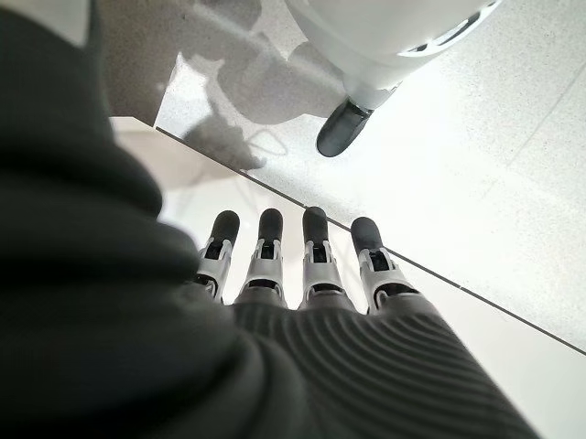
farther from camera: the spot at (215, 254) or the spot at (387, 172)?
The spot at (387, 172).
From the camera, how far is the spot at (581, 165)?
Approximately 20.7 inches.
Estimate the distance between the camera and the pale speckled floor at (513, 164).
Approximately 21.6 inches.
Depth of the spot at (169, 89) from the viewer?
Approximately 23.1 inches.
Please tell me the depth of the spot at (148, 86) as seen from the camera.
Approximately 23.1 inches.
